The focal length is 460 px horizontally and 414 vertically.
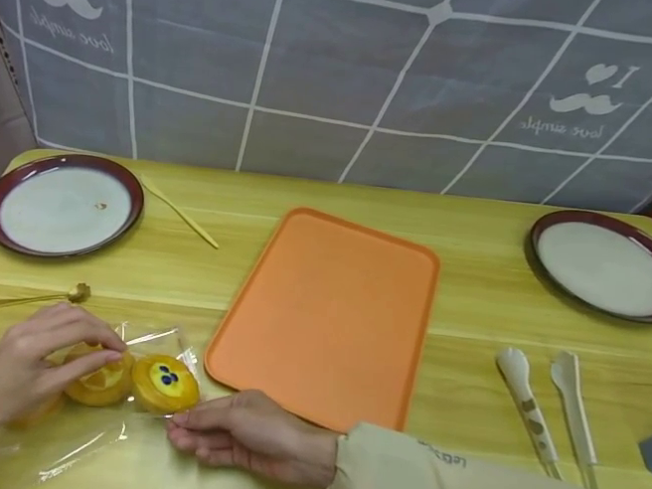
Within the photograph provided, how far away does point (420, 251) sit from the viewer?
25.63 inches

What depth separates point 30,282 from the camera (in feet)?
1.641

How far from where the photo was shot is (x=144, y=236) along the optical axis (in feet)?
1.888

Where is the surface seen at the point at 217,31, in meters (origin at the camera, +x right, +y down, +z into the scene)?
(-0.116, -0.256, 0.487)

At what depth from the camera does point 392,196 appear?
732 millimetres

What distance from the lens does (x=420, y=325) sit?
0.571 m

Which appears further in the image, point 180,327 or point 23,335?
point 180,327

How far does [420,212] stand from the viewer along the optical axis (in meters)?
0.721

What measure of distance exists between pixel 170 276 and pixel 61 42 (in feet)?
1.139

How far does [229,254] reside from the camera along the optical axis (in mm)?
582

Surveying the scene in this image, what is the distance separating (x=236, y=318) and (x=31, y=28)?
471mm

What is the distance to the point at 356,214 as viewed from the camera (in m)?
0.685

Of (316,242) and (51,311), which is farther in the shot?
(316,242)

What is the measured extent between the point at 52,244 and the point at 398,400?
1.492 feet

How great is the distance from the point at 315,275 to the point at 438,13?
0.335 metres

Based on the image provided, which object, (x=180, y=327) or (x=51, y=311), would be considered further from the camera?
(x=180, y=327)

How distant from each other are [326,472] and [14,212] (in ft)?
1.635

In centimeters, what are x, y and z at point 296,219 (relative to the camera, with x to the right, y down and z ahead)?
(-4.2, -3.8, 64.3)

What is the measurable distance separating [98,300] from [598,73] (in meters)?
0.638

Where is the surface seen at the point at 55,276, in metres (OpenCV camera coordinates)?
(-0.326, 0.043, 0.513)

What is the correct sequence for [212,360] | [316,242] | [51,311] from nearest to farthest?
[51,311]
[212,360]
[316,242]

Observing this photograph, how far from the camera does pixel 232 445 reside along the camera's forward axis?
403 millimetres

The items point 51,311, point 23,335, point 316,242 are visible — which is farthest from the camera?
point 316,242
